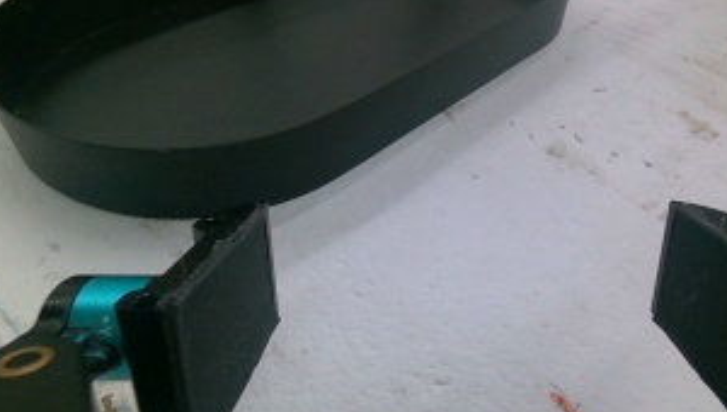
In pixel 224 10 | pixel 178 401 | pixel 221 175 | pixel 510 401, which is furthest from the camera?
pixel 224 10

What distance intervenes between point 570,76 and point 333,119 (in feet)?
0.462

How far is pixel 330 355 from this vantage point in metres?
0.148

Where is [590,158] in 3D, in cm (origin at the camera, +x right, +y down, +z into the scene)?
(9.4, -2.0, 21.1)

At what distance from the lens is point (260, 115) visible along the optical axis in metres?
0.226

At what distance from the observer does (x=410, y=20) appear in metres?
0.290

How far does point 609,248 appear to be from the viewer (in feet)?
0.580

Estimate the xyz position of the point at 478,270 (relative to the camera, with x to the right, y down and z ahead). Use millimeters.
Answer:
(38, 21, 170)

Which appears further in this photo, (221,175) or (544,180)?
(544,180)

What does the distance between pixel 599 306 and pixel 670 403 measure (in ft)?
0.113

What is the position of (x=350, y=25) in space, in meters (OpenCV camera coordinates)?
(-0.006, -0.095, 0.285)

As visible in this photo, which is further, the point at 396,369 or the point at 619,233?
the point at 619,233

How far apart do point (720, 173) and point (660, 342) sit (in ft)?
0.325

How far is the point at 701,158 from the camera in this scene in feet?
0.697

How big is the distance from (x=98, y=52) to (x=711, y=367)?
10.51 inches

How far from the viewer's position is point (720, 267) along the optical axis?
0.078 meters

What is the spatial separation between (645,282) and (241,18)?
0.761 feet

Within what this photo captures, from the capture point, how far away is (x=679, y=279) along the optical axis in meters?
0.089

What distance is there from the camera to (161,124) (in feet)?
0.725

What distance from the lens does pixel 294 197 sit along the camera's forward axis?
19.3 centimetres

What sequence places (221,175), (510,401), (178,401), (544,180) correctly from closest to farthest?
(178,401), (510,401), (221,175), (544,180)

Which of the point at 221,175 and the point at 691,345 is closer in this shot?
the point at 691,345
